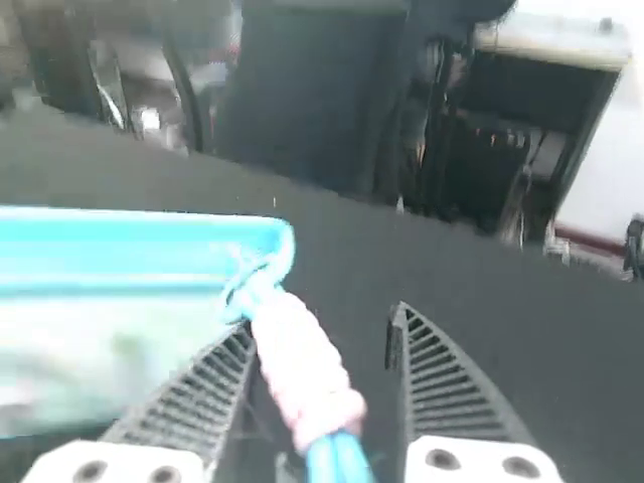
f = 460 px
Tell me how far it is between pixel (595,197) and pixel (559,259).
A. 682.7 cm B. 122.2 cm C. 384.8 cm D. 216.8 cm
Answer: B. 122.2 cm
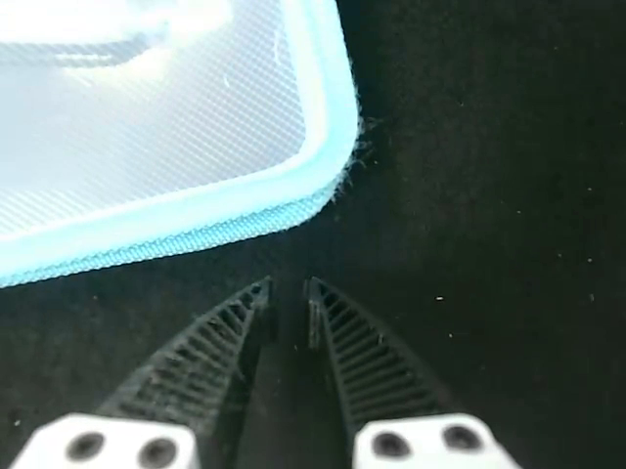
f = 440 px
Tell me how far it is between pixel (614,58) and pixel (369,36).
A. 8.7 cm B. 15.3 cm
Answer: A. 8.7 cm
